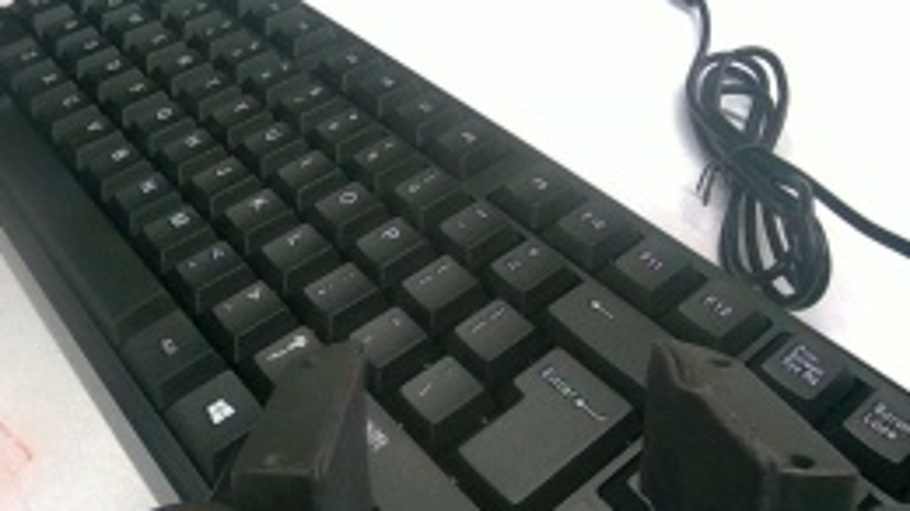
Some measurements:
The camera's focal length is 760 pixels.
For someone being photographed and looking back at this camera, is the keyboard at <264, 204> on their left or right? Right
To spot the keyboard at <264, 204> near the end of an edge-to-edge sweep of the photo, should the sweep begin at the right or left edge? Right
